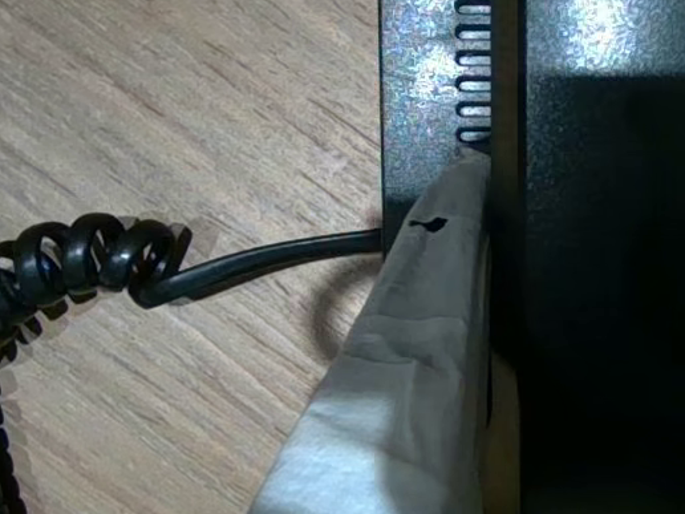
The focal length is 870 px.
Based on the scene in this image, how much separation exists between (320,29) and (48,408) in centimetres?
9.8

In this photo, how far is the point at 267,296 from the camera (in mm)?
193

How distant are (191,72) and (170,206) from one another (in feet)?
0.094

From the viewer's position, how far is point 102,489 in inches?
7.90

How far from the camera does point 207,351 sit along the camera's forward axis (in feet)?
0.643

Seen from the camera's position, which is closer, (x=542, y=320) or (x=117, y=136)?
(x=542, y=320)

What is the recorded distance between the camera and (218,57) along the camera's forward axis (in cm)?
19.3

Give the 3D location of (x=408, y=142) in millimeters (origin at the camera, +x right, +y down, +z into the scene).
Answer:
(11, -18, 135)

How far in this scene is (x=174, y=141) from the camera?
0.639 feet

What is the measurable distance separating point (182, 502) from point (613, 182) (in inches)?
5.56

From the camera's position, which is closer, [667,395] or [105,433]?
[667,395]

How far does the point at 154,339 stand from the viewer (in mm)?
197

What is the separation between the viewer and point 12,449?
0.662 ft

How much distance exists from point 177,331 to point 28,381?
0.104 ft

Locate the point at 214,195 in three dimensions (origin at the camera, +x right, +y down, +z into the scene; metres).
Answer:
(-0.025, -0.013, 0.193)

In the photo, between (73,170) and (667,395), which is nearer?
(667,395)

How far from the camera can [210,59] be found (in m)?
0.193

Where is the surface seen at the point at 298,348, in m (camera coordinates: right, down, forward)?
(-0.008, 0.020, 0.194)

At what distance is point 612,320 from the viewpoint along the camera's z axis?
89 mm

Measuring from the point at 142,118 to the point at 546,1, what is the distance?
12.5 cm

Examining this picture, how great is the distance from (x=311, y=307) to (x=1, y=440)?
69 millimetres
